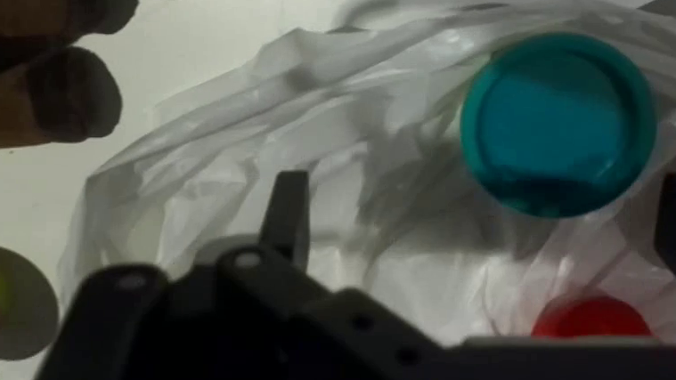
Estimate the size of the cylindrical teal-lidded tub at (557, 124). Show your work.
Real size ≈ 5.1 cm
Edges: (460, 125), (656, 125)
Apparent size = 656 − 460 = 196 px
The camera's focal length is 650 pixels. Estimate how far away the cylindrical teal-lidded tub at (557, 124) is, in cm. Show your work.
Distance = focal length × real size / apparent size = 650 × 5.1 / 196 = 16.9 cm
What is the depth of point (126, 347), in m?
0.092
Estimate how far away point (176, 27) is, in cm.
23.7
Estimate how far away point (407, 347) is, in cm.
8.6
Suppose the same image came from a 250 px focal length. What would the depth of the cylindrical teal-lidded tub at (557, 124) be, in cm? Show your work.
Distance = focal length × real size / apparent size = 250 × 5.1 / 196 = 6.5 cm
